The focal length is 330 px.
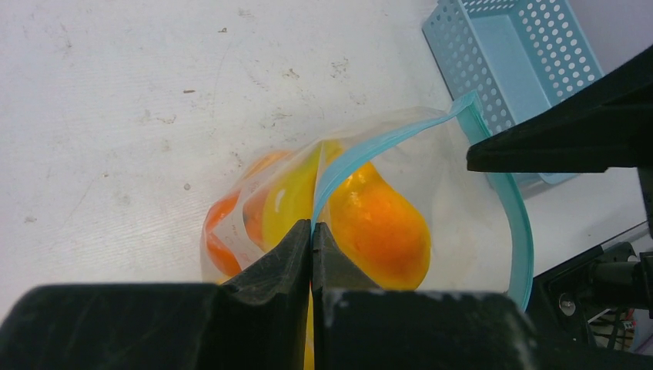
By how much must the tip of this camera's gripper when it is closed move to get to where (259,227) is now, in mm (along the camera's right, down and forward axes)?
(-40, 10, 85)

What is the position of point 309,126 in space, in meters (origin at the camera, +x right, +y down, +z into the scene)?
(-0.018, -0.076, 0.408)

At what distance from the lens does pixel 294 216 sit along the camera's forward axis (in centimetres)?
22.0

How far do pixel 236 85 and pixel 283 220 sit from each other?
0.234 meters

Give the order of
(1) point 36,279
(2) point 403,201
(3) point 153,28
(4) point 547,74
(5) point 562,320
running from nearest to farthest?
1. (2) point 403,201
2. (1) point 36,279
3. (3) point 153,28
4. (5) point 562,320
5. (4) point 547,74

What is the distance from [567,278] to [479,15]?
1.390 feet

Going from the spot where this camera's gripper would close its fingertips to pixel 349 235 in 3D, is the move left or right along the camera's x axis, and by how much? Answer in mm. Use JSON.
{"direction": "right", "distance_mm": 21}

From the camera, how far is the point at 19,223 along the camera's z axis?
11.73 inches

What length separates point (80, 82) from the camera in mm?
339

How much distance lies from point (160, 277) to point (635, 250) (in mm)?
704

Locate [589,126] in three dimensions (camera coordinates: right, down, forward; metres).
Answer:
(0.108, -0.026, 0.134)

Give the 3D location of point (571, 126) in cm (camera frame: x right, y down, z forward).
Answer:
(10.2, -2.6, 13.6)

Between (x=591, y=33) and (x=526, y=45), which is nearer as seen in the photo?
(x=526, y=45)

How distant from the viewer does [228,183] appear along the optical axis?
36.3 cm

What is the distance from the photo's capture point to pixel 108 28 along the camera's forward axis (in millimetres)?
360

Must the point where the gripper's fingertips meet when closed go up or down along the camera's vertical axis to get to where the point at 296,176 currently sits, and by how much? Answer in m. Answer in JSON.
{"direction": "up", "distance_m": 0.026}

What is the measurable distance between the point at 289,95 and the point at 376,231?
9.85 inches

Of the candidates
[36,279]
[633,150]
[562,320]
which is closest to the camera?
[633,150]

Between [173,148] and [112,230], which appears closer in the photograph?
[112,230]

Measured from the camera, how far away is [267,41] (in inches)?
16.41

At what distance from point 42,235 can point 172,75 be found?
0.202m

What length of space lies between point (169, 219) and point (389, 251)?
0.233 m

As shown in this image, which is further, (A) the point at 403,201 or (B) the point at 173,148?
(B) the point at 173,148

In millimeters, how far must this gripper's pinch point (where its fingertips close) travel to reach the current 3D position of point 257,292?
79

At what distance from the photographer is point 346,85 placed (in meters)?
0.438

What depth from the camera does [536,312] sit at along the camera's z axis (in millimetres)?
447

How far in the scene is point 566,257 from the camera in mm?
489
